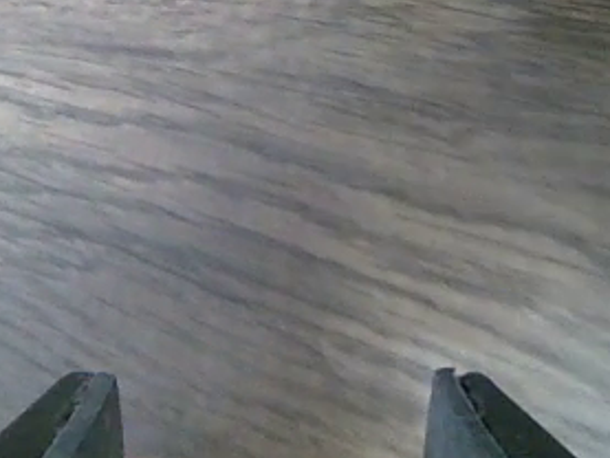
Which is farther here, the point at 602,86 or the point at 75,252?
the point at 75,252

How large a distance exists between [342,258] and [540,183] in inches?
1.70

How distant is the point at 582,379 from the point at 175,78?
0.11 m

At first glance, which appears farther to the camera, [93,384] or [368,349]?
[368,349]

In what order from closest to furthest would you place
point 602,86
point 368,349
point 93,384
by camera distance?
point 93,384 → point 602,86 → point 368,349

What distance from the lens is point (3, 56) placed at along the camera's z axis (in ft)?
0.78

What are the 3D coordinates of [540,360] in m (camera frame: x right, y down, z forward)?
(0.042, 0.023, 0.159)

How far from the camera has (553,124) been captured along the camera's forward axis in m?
0.16

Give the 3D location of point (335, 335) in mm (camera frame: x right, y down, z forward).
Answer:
(6, 21, 180)

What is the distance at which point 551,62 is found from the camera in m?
0.16

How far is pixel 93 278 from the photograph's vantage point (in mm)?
215

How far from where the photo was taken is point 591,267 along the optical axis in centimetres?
15.6

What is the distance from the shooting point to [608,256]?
0.15 metres

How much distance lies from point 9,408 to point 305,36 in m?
0.12

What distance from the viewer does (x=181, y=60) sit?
205mm

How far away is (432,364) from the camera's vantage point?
17.0cm

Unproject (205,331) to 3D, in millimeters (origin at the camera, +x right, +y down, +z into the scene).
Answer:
(-22, 22, 197)

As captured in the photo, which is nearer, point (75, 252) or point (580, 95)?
point (580, 95)

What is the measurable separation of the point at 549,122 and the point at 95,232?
0.376 feet

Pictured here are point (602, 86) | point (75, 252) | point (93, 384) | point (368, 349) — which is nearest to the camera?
point (93, 384)

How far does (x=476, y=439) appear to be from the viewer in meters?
0.08

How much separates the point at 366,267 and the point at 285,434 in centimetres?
3.9
